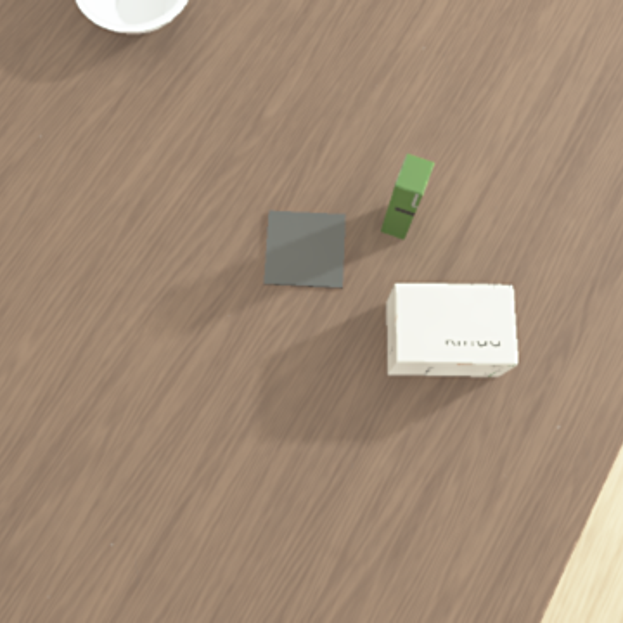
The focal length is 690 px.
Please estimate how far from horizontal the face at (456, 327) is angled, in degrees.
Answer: approx. 0 degrees
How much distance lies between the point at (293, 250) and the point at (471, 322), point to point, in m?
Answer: approx. 0.124 m
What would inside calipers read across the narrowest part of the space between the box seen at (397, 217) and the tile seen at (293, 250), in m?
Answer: approx. 0.023 m
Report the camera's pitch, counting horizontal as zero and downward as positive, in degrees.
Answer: approx. 74 degrees
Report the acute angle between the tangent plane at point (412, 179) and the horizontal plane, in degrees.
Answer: approx. 1 degree
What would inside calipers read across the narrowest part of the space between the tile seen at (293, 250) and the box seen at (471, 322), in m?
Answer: approx. 0.029 m
